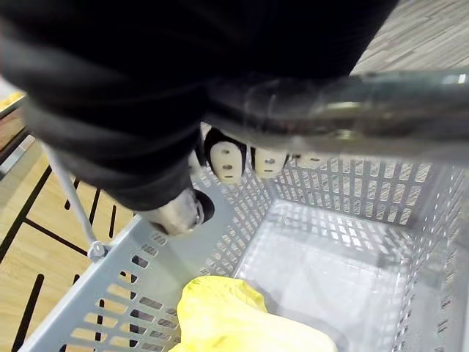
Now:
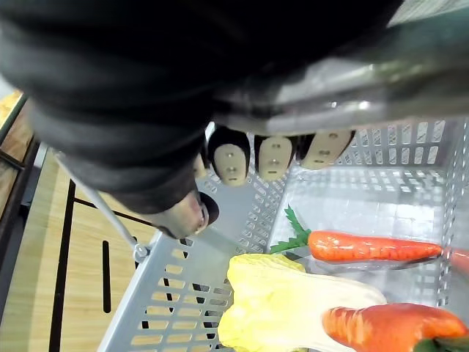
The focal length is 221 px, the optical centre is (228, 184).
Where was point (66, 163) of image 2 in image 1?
on the gripper
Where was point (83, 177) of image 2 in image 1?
on the gripper
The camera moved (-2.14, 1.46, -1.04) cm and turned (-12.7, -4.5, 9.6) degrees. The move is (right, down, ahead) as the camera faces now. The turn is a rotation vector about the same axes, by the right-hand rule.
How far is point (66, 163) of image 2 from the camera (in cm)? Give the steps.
Match in image 1: it moves with the camera, so can't triangulate
Estimated depth ≈ 6.5 cm
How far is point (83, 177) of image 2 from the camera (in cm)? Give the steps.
Match in image 1: it moves with the camera, so can't triangulate
Estimated depth ≈ 6.6 cm
